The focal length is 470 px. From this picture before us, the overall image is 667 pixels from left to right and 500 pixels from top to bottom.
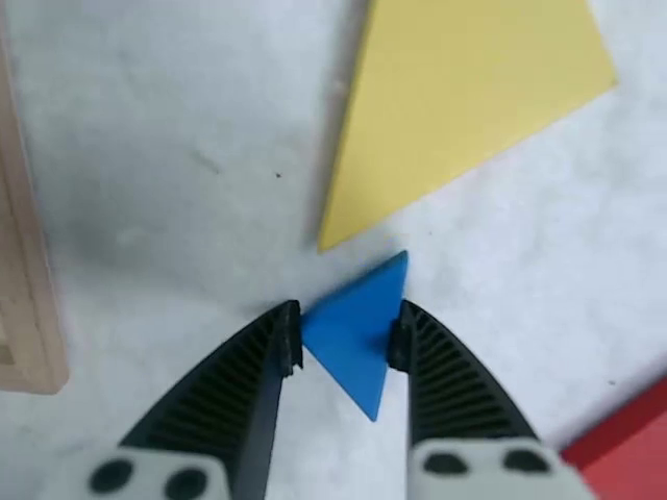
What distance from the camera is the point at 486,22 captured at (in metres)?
0.081

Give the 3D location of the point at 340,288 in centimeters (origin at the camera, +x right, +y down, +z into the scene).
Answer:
(-0.1, 0.9, 11.5)

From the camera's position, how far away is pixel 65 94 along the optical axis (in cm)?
9.7

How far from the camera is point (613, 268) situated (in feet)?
0.358

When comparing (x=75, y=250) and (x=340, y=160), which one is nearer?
(x=340, y=160)

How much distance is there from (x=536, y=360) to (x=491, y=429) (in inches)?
1.88

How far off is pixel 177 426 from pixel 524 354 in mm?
85

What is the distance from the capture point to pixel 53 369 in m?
0.124

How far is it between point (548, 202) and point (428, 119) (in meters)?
0.035

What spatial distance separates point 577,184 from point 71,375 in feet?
0.459

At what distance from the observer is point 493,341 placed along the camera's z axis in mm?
120

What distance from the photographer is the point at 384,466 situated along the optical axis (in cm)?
14.4

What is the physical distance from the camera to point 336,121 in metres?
0.097

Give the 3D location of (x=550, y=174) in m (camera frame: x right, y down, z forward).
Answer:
(0.043, -0.016, 0.100)

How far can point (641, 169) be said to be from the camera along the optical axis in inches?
3.87

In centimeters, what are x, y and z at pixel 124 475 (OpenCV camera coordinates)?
(-3.3, 3.3, 7.0)

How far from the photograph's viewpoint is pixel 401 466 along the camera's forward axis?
0.470ft

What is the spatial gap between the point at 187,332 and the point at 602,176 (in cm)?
10.6

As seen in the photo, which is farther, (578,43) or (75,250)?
(75,250)

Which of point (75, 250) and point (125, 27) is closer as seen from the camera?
point (125, 27)

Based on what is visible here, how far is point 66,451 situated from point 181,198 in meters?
0.100
